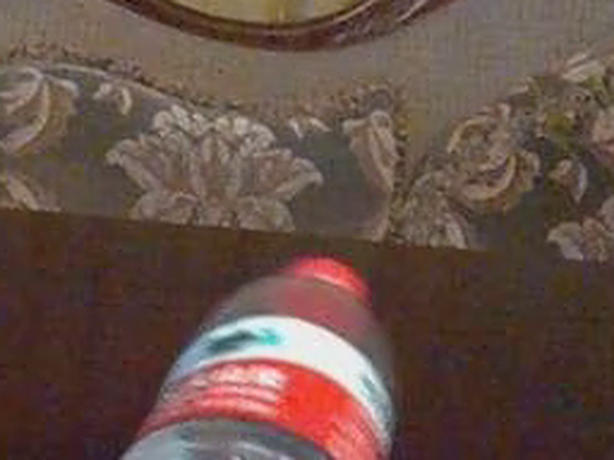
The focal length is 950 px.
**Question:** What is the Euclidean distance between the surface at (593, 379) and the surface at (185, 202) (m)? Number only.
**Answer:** 1.00

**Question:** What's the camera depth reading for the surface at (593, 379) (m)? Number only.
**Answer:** 0.40

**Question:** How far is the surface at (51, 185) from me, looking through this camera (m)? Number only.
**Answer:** 1.29

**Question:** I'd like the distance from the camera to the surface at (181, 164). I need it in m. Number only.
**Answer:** 1.36

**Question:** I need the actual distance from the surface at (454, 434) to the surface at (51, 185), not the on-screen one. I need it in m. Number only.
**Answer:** 1.04

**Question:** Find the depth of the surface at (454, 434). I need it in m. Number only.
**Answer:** 0.34

